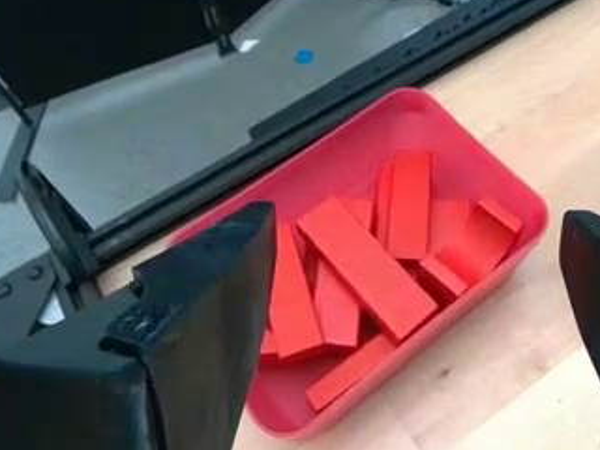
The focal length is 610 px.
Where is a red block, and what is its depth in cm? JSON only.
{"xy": [389, 293], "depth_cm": 33.1}
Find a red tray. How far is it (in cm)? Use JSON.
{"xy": [405, 122], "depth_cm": 38.4}
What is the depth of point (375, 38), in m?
1.623
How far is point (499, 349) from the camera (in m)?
0.353
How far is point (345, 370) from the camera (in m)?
0.329
